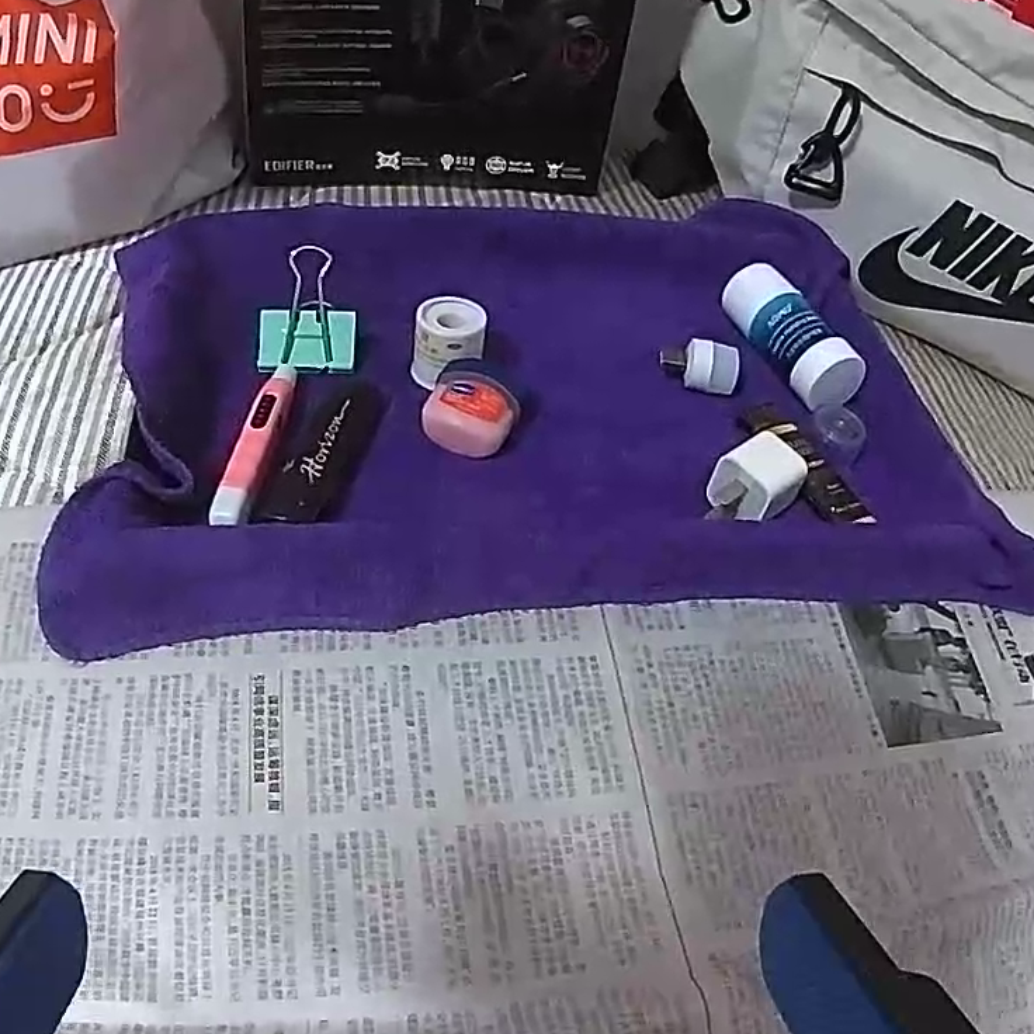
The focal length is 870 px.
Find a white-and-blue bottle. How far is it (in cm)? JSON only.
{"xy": [793, 336], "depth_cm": 35.3}
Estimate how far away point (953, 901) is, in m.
0.239
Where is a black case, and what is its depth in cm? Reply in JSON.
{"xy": [322, 455], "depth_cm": 31.5}
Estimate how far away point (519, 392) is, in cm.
35.5
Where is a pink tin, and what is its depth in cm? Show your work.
Position in the image: (469, 413)
Endpoints: (432, 389), (512, 429)
Span in the image = √((512 - 432)² + (429 - 389)²) = 89 px
Physical span ≈ 3.4 cm
Depth = focal length · physical span / span in the image = 870 · 3.4 / 89 = 33.2 cm
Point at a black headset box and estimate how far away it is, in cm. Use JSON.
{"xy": [446, 3], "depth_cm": 36.2}
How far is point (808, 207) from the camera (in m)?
0.388
